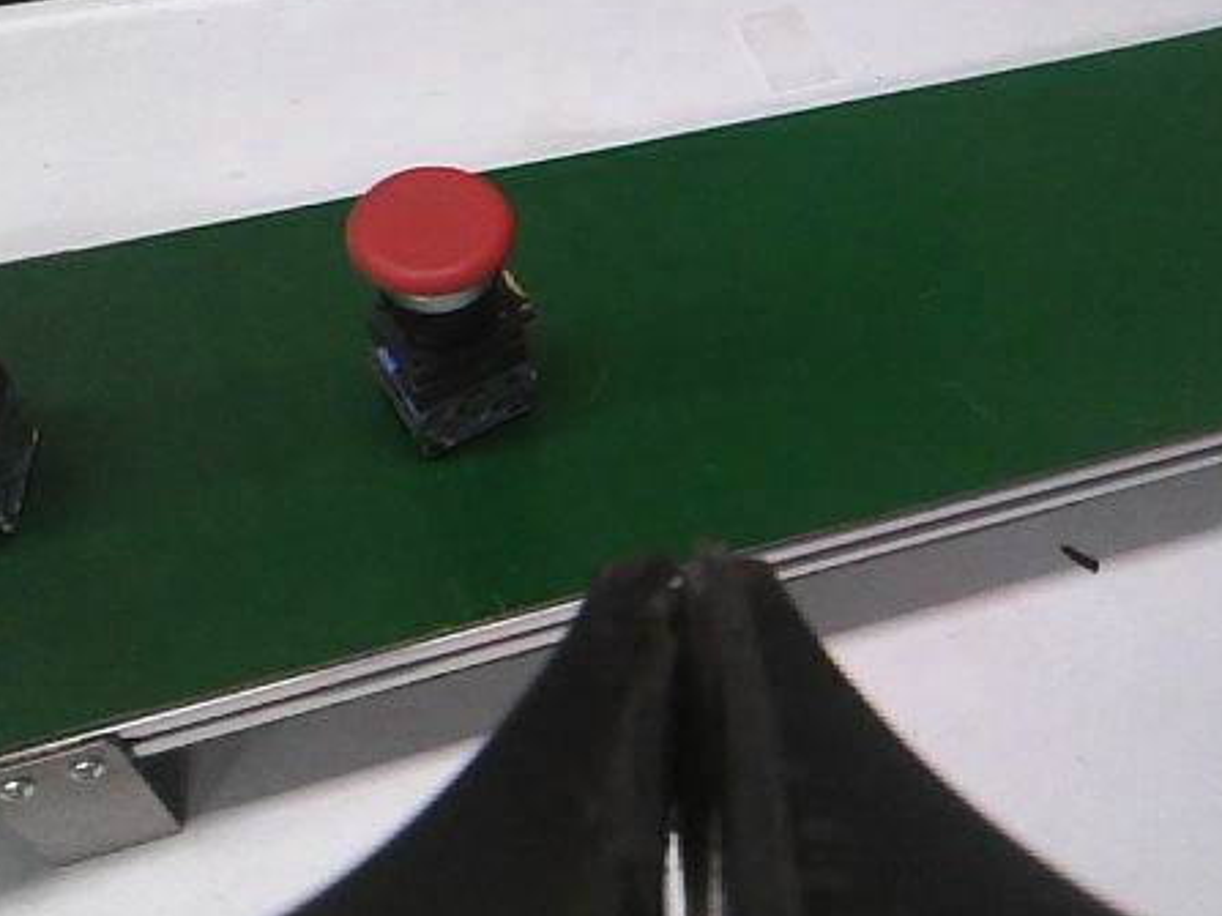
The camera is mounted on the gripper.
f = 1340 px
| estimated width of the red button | 4 centimeters |
